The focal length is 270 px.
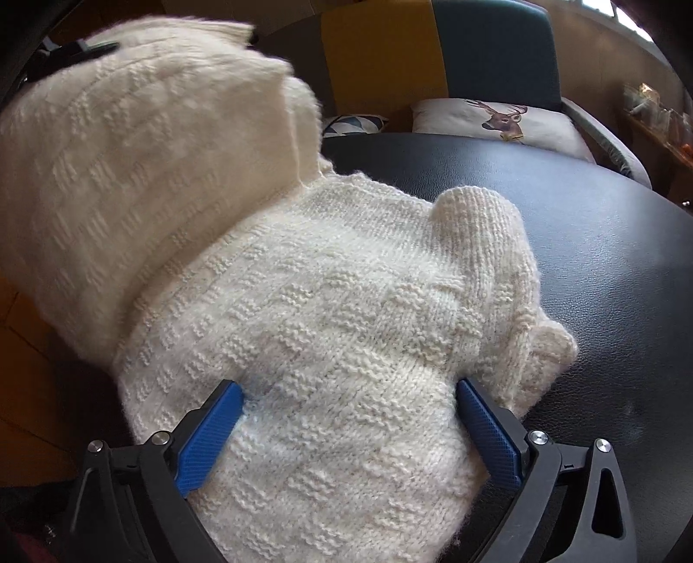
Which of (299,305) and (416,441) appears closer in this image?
(416,441)

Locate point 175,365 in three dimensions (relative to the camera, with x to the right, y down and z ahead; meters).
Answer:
(-0.088, 0.033, 0.116)

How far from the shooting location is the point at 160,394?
111 mm

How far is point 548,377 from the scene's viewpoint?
0.09 meters

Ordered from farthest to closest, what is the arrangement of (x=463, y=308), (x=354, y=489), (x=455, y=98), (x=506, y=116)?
(x=455, y=98), (x=506, y=116), (x=463, y=308), (x=354, y=489)

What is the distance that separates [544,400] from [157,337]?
0.740 ft

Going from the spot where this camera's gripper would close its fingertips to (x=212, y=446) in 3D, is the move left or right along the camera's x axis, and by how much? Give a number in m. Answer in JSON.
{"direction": "left", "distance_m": 0.050}

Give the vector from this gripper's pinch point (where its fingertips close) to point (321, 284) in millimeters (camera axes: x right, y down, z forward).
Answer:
(-13, -45, 1)

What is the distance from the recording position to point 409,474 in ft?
0.26

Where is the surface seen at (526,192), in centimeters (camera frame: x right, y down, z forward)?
(19.8, -12.0, 22.5)

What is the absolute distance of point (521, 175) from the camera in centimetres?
24.4

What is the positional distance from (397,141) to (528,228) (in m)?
0.25

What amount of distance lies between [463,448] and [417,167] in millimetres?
301

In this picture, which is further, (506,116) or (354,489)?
(506,116)

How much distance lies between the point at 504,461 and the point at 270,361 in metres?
0.10

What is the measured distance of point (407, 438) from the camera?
8.8 centimetres

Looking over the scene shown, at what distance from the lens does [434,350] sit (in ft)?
0.36

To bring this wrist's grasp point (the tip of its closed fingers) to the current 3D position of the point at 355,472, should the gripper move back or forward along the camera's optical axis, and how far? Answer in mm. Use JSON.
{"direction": "back", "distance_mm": 46}

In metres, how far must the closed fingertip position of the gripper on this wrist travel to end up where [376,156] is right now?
0.31

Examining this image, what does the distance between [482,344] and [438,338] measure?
0.069 feet

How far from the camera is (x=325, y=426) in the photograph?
0.314 feet

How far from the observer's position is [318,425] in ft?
0.32

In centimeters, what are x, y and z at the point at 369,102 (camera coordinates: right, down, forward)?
(8.3, -69.7, 74.0)

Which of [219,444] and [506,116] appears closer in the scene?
[219,444]

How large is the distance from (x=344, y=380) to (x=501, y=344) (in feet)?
0.23

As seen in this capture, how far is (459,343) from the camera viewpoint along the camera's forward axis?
110mm

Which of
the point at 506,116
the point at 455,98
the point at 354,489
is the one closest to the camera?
the point at 354,489
